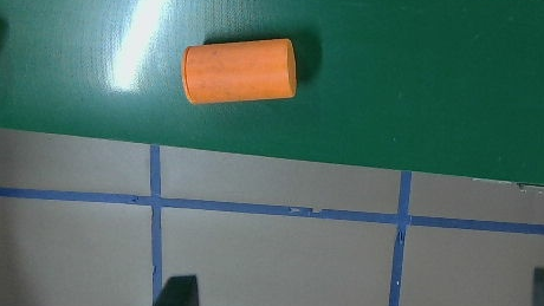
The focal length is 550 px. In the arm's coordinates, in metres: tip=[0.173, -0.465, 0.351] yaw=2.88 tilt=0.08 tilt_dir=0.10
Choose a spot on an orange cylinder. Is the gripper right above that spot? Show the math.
Orange cylinder: at (252, 69)
Going straight down, the gripper lands at: (365, 108)
Gap right in the image ≈ -0.083 m
Gap up in the image ≈ 0.036 m
Image right, in the arm's axes = (cos(yaw), sin(yaw)) = (cos(2.88), sin(2.88)) = (-0.966, 0.259)
Image up, in the arm's axes = (-sin(yaw), cos(yaw)) = (-0.259, -0.966)
Move = gap right × image right + gap up × image up = -0.083 × (-0.966, 0.259) + 0.036 × (-0.259, -0.966) = (0.071, -0.056) m
Goal = tip + move = (0.173, -0.465) + (0.071, -0.056) = (0.244, -0.521) m
Distance to move = √(0.071² + (-0.056)²) = 0.090 m
Lined up (within 0.02 m)? 0.090 ≥ 0.02, so no
